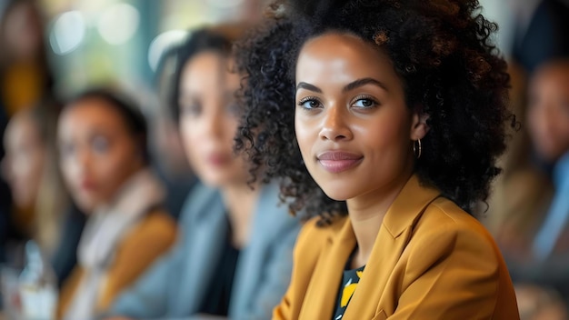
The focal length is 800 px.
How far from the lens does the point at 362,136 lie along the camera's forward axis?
123cm

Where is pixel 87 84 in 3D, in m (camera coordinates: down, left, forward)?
(-0.33, 0.85, 3.48)

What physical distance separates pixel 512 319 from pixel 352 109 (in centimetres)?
39

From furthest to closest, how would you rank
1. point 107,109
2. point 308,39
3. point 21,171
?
point 21,171
point 107,109
point 308,39

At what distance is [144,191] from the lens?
286 centimetres

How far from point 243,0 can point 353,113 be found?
1971 mm

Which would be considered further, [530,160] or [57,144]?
[57,144]

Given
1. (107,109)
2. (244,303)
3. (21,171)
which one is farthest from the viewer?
(21,171)

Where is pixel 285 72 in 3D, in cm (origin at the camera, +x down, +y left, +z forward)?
(-15, 0, 138)

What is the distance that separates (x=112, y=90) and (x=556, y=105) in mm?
1627

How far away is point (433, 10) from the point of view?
122cm

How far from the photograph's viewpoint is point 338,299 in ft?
4.35

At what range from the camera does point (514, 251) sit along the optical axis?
2582mm

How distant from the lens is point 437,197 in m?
1.25

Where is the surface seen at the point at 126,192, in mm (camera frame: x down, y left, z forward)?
(117, 571, 2906)

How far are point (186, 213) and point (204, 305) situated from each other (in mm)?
426

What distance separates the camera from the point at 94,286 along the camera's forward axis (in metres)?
2.82

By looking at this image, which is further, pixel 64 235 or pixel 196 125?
pixel 64 235

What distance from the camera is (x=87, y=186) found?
9.70 ft

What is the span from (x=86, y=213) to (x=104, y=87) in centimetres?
51

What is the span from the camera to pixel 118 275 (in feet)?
8.96

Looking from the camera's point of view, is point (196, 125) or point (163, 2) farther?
point (163, 2)

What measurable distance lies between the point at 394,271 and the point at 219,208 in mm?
1415
